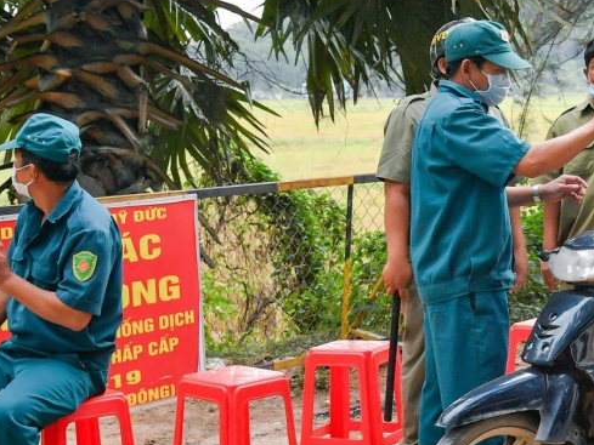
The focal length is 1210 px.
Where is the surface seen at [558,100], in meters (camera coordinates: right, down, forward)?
(2.28, -1.07, 10.43)

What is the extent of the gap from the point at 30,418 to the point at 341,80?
455 centimetres

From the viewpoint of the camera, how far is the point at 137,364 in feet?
19.3

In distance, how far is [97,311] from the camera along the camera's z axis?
4503 mm

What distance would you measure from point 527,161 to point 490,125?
187mm

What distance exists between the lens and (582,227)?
17.3ft

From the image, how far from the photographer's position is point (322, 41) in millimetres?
8090

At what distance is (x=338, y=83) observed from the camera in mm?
8359

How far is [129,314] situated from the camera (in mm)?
5838

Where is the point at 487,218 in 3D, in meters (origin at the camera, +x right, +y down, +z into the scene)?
(0.66, -0.01, 4.14)

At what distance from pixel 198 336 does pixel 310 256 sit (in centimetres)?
243

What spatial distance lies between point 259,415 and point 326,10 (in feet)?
8.05

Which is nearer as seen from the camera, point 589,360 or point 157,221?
point 589,360

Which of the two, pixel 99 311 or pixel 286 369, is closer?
pixel 99 311

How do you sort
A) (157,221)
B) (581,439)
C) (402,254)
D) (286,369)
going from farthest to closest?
(286,369) → (157,221) → (402,254) → (581,439)

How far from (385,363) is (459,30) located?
2.36 metres

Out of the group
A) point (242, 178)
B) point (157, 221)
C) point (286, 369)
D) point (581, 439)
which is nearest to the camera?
point (581, 439)

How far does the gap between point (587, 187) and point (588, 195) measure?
0.06 m

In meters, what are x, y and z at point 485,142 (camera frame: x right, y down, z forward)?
(0.62, -0.27, 3.97)

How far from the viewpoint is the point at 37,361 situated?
4.55 m

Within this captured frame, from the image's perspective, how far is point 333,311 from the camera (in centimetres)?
820

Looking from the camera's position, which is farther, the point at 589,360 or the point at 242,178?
the point at 242,178

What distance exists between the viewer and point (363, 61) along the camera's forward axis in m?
7.61
